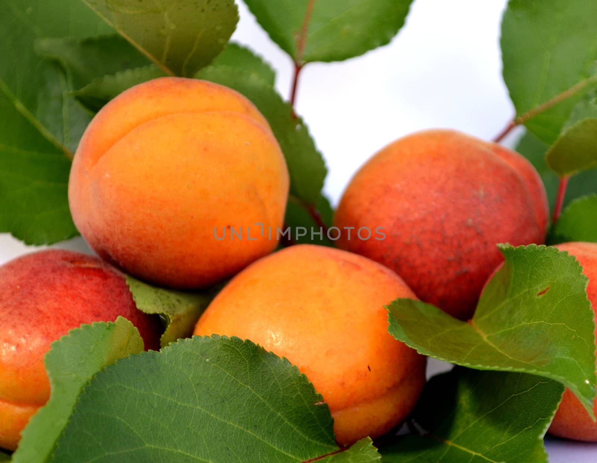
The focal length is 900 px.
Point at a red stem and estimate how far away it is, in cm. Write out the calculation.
Position in the image: (295, 87)
Endpoints: (292, 116), (298, 64)
Apparent span = sqrt((298 - 292)^2 + (116 - 64)^2) = 52 px
Real span: about 1.3 cm
Distance = focal length * real span / apparent span = 900 * 1.3 / 52 = 22.5 cm
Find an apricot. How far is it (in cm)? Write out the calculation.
Position in the image: (327, 332)
Endpoints: (248, 267), (415, 402)
Apparent span = sqrt((415 - 248)^2 + (402 - 267)^2) = 215 px
Real span: about 4.5 cm
Distance = focal length * real span / apparent span = 900 * 4.5 / 215 = 18.8 cm
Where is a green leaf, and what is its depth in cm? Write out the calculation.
Position in the image: (153, 71)
Endpoints: (76, 92), (262, 60)
Apparent span = sqrt((262 - 76)^2 + (92 - 60)^2) = 189 px
Real span: about 4.5 cm
Distance = focal length * real span / apparent span = 900 * 4.5 / 189 = 21.4 cm
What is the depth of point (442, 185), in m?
0.22
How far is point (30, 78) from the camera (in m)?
0.22
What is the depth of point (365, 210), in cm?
22.2
